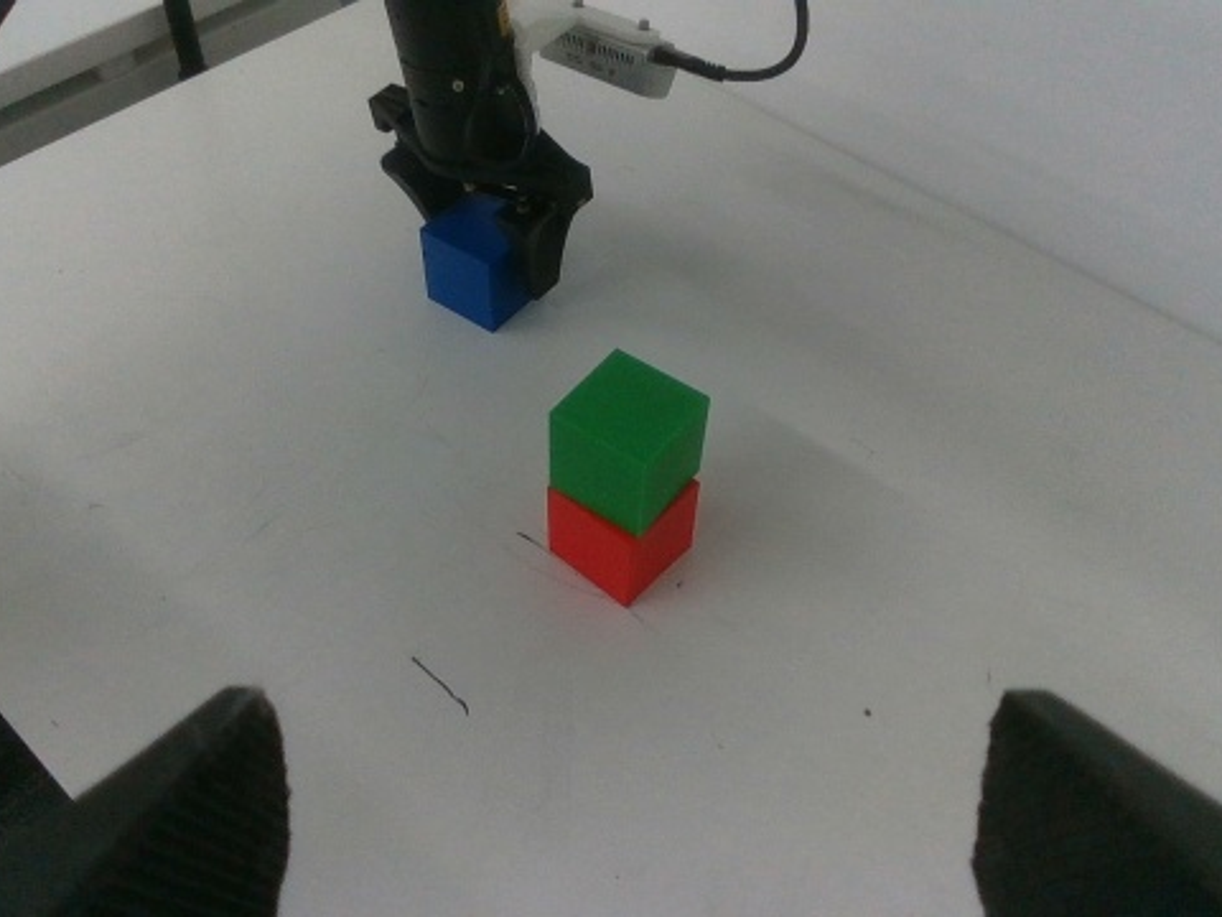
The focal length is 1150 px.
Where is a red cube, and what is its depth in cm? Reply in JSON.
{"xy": [619, 559], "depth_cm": 52.5}
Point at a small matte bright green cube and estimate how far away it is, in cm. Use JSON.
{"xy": [632, 419], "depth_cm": 48.3}
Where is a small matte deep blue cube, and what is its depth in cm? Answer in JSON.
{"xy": [472, 281], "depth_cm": 64.1}
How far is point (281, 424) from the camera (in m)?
0.61
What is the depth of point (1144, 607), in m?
0.55
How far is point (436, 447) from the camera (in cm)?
60.6
